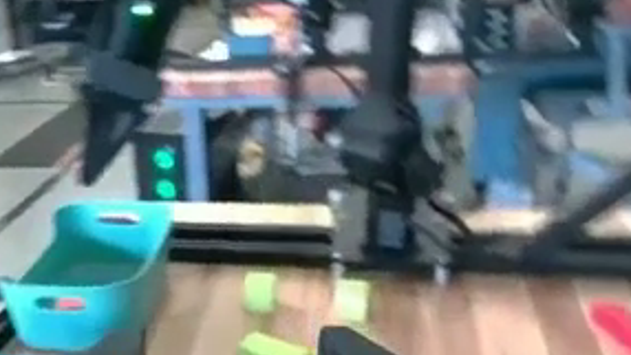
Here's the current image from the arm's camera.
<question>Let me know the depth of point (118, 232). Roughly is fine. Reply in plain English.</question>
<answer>Around 796 mm.</answer>
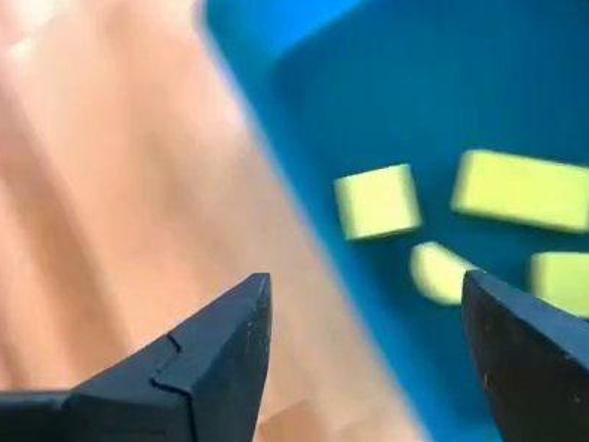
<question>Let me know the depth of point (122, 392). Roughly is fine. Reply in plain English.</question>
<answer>Around 59 mm.</answer>
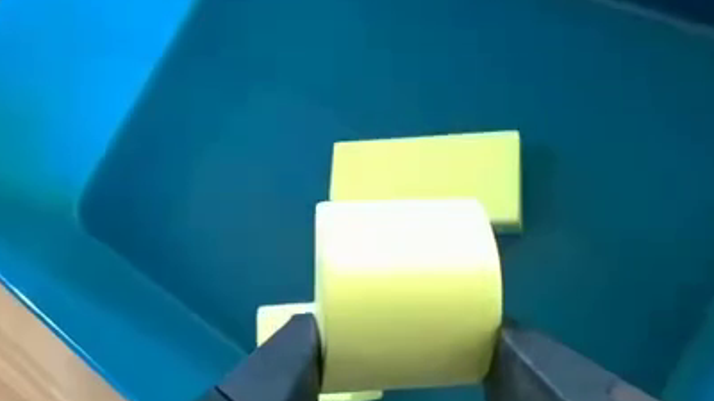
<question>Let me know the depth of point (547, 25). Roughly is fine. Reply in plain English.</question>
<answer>Around 202 mm.</answer>
